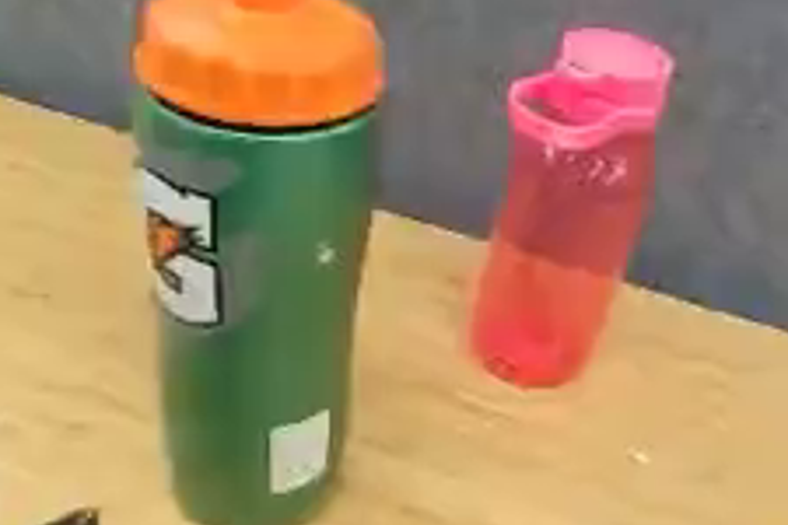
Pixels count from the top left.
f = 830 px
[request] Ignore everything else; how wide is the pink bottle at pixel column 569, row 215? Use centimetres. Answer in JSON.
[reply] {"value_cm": 6.4}
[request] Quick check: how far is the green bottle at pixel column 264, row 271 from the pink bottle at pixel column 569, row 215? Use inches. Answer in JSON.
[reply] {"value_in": 6.4}
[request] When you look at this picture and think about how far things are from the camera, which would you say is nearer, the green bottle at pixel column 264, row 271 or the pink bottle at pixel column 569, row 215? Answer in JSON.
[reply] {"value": "green bottle"}
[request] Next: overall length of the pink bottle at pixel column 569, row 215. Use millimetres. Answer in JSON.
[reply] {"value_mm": 176}
